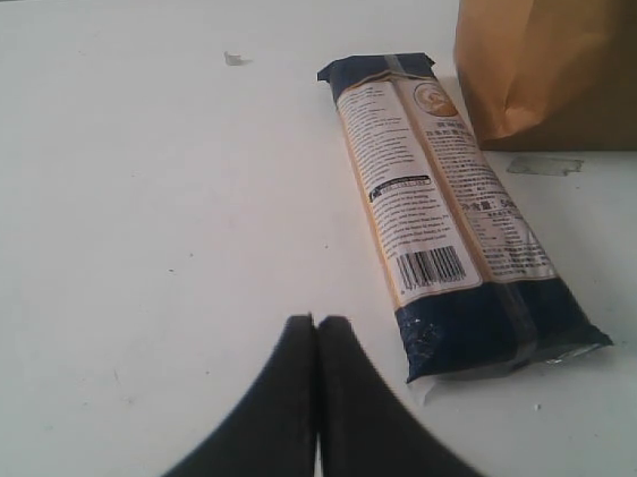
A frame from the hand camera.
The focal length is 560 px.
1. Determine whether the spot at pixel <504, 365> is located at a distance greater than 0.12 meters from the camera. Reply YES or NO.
YES
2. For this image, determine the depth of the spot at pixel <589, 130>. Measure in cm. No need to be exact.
About 37 centimeters
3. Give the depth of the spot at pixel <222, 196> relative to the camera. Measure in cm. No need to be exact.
About 37 centimeters
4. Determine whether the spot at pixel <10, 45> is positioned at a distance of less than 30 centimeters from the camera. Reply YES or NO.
NO
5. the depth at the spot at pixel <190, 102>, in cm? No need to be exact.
About 46 centimeters
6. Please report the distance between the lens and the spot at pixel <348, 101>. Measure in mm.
About 404 millimeters
